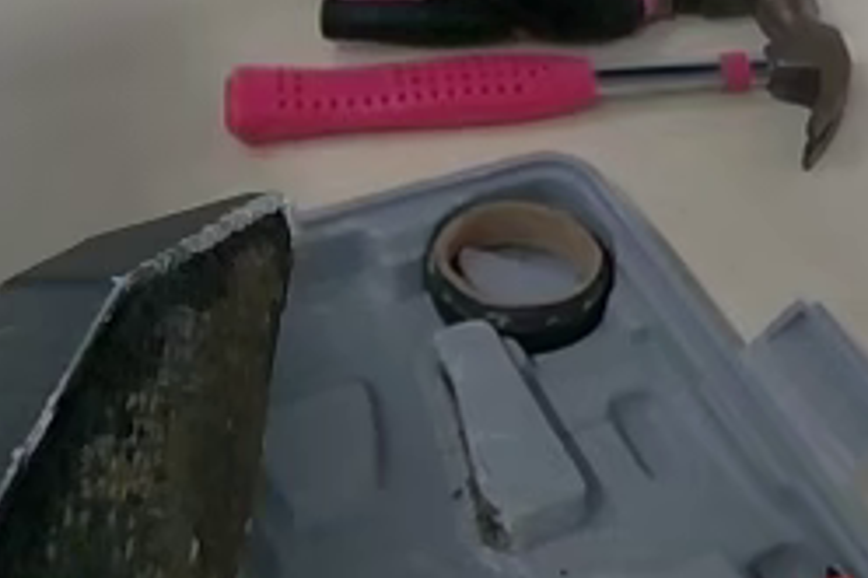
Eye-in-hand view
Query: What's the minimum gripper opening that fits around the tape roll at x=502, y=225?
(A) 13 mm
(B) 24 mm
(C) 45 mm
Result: (C) 45 mm
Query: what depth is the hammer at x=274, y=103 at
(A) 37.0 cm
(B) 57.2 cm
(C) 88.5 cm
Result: (A) 37.0 cm
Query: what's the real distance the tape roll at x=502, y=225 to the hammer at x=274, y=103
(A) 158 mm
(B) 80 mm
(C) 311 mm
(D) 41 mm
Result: (B) 80 mm
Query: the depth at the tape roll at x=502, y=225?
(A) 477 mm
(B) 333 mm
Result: (B) 333 mm
